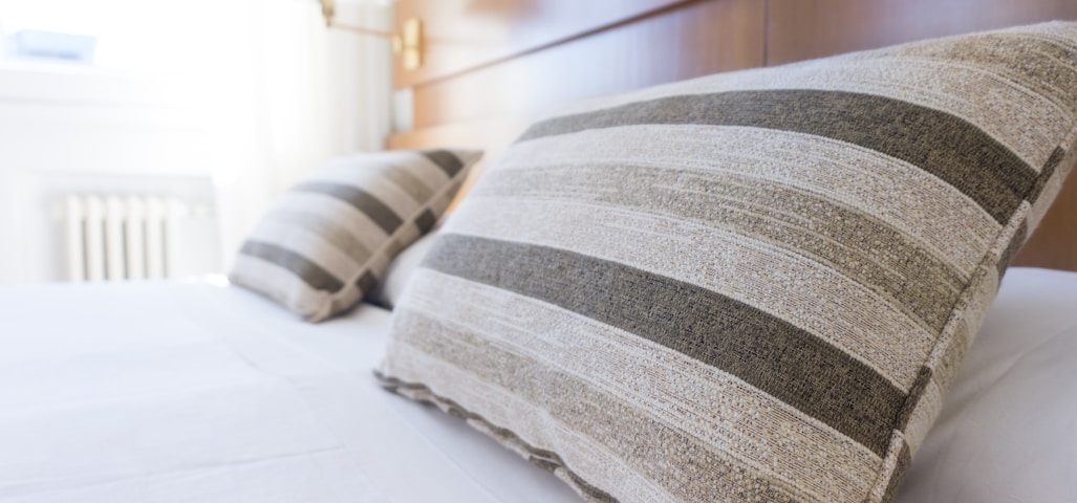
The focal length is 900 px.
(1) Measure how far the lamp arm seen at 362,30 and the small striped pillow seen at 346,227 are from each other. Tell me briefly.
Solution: Around 0.93 metres.
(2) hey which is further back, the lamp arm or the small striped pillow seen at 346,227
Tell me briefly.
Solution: The lamp arm is more distant.
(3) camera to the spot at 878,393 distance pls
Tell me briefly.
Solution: About 0.75 metres.
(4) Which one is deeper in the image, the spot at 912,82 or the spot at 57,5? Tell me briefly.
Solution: The spot at 57,5 is deeper.
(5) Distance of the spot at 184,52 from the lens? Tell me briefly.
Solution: Around 2.35 metres.
